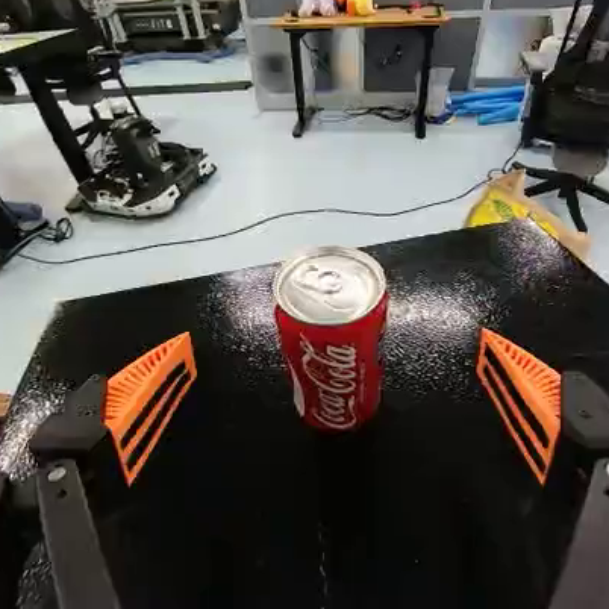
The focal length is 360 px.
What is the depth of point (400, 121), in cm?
276.7
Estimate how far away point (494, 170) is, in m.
2.132
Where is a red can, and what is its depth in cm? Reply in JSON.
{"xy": [329, 291], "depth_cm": 16.8}
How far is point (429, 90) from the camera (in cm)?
259.3
